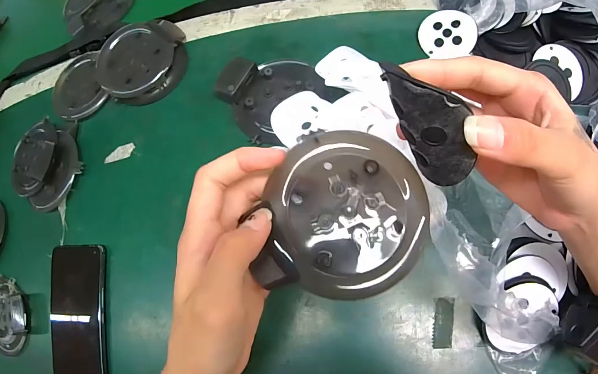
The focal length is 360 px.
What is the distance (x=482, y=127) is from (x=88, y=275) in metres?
0.33

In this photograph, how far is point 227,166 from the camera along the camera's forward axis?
0.17 metres

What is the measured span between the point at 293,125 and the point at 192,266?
0.537 ft

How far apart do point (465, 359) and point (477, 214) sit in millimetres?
118

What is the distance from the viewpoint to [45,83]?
38.2cm

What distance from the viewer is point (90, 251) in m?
0.29

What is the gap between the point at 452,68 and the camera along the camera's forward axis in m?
0.15

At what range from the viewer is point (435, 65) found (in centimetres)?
14.9

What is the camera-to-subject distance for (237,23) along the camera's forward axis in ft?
1.18

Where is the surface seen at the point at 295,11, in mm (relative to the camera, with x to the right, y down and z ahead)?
(-3, -194, 358)

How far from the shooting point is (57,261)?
29.0cm

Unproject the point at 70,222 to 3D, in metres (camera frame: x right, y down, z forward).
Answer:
(-0.239, 0.034, 0.313)

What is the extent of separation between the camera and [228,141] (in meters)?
0.32

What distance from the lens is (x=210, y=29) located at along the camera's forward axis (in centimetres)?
36.5

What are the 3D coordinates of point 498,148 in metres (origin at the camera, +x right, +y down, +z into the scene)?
(0.078, -0.016, 0.123)
